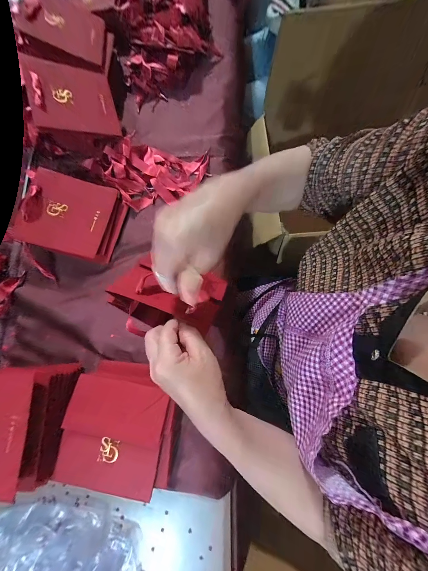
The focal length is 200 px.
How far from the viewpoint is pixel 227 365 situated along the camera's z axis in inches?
17.62

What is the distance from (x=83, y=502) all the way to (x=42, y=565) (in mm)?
77

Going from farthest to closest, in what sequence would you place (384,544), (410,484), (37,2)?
(37,2)
(384,544)
(410,484)

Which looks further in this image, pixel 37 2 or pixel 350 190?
pixel 37 2

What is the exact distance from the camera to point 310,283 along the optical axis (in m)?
0.271

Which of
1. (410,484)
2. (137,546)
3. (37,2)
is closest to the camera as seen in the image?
(410,484)

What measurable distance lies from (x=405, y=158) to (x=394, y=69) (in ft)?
3.380

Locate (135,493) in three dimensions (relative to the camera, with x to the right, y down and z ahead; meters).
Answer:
(-0.105, 0.278, 0.272)

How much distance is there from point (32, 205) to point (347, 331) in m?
0.504

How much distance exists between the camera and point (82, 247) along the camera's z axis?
14.91 inches

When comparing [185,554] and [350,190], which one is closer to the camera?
[350,190]

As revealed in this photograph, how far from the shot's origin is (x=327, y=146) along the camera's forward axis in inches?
10.21

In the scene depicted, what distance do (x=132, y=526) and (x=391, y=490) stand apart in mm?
348

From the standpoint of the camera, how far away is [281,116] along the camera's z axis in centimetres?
77.7

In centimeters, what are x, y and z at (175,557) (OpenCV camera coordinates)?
(-5.4, 38.0, 28.4)

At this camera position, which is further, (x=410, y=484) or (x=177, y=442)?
(x=177, y=442)

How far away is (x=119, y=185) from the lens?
41.1cm

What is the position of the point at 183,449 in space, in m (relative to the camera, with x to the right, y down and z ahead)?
(-0.046, 0.249, 0.308)

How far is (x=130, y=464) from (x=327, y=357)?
0.296 m

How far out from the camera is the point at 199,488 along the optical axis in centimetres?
29.3

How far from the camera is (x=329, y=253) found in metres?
0.260

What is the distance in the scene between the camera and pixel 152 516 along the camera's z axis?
297 mm

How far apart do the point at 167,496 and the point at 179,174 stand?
56.1 centimetres
